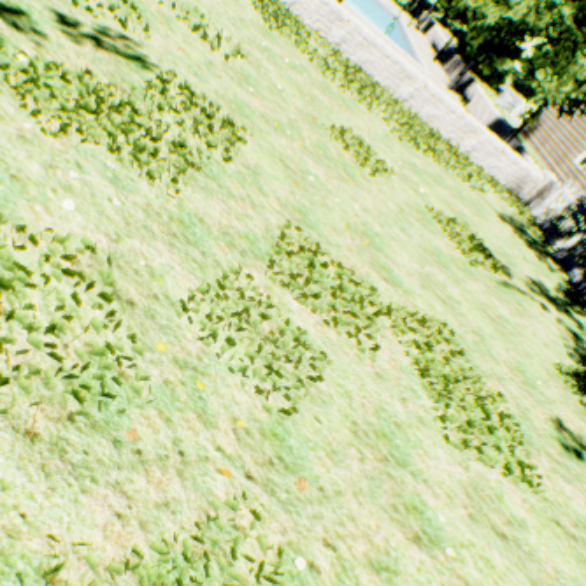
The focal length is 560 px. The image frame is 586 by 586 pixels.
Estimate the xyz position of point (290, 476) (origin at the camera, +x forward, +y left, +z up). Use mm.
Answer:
(3980, 24, -1339)

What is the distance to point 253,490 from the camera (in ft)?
12.0

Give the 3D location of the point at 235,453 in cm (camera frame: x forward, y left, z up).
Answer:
(378, 40, -112)

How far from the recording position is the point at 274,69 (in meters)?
11.8

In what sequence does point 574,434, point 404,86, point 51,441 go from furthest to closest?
point 404,86, point 574,434, point 51,441

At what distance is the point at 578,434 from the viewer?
27.8ft

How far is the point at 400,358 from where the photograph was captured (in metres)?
6.51

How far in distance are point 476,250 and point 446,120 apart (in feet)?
25.4

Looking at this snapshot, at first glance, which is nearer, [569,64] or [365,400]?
[365,400]

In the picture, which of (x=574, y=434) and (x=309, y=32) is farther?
(x=309, y=32)

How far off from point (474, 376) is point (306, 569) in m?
4.52

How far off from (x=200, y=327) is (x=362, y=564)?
7.07ft

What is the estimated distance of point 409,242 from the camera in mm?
9624

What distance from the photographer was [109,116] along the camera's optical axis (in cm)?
592

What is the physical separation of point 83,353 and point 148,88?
4.60 metres

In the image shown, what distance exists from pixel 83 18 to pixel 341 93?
761 cm

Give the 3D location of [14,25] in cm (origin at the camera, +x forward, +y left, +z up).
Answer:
(611, 300, 283)

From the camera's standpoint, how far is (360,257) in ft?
25.8

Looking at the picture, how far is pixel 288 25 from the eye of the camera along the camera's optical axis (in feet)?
50.5

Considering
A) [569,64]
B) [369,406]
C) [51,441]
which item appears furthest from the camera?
[569,64]

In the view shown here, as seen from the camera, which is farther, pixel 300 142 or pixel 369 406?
pixel 300 142

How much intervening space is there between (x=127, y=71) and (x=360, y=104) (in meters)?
8.36

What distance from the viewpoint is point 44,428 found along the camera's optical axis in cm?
291
